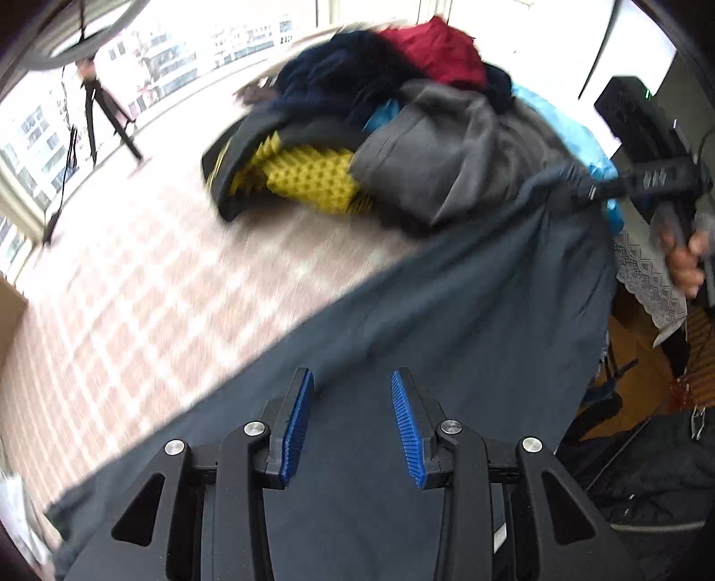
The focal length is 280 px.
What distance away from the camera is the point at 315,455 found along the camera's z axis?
0.190 metres

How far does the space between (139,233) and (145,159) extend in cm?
22.9

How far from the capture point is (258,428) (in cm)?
7.4

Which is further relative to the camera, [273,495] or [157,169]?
[157,169]

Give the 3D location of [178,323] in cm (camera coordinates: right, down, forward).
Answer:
(-17.6, 2.2, 23.4)

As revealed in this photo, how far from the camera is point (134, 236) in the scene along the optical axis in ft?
0.921

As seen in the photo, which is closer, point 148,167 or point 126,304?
point 126,304

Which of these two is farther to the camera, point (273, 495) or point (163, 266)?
point (163, 266)

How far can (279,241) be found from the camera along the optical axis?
274 mm

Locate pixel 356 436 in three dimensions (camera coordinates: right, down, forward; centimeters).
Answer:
(0.1, 10.4, 19.5)

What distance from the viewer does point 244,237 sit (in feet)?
0.902

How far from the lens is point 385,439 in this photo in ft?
0.638

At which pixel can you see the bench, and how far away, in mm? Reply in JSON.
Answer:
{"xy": [157, 291], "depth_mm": 249}

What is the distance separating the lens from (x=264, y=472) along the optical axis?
6.0 cm

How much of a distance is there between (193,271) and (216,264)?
3.0 cm

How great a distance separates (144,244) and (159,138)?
330 millimetres

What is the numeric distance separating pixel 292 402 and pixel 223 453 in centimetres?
3.2

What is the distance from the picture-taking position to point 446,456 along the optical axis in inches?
2.63

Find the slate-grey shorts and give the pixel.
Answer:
(447, 313)
